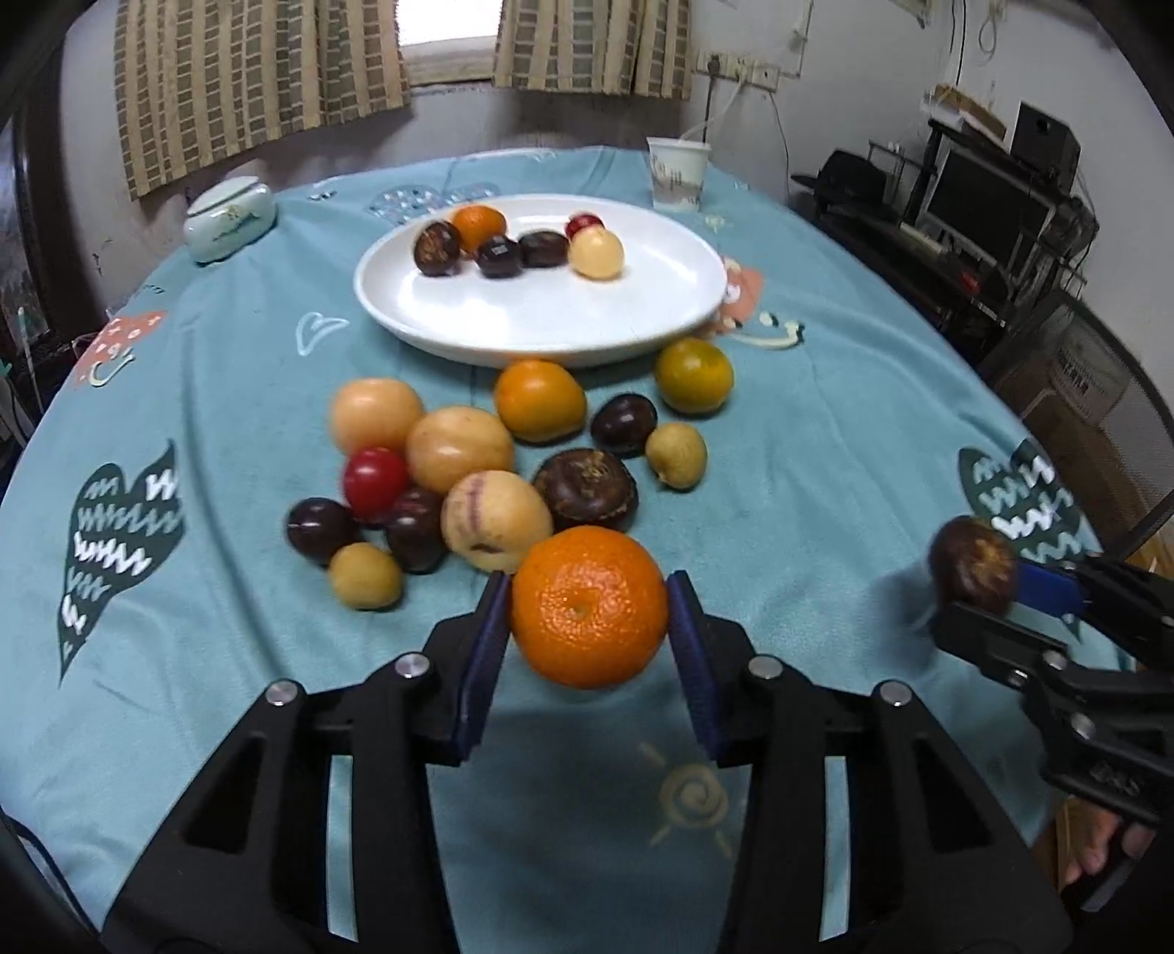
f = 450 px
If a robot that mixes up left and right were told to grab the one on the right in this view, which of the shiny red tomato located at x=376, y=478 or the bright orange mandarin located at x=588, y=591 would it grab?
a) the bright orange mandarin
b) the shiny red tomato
b

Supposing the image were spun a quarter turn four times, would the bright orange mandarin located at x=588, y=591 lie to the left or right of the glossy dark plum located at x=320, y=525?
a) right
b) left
a

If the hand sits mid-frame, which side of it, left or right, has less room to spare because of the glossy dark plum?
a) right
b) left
b

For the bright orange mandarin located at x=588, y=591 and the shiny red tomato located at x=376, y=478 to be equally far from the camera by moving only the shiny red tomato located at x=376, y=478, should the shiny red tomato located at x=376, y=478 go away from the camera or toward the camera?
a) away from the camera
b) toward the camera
b

